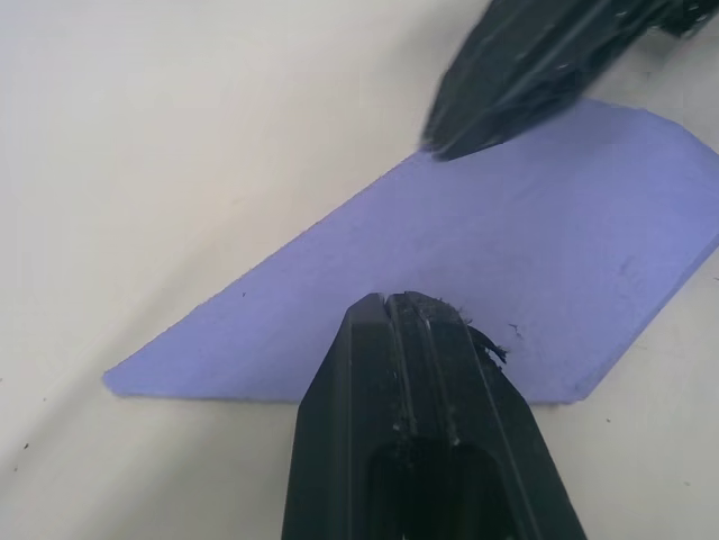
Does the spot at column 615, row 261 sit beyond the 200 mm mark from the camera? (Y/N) N
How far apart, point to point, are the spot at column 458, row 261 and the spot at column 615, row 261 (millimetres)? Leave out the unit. 36
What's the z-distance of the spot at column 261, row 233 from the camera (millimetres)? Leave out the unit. 105
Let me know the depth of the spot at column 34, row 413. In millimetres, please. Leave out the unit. 90
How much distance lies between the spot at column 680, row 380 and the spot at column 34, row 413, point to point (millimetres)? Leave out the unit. 133
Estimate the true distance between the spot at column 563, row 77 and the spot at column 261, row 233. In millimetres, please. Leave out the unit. 76
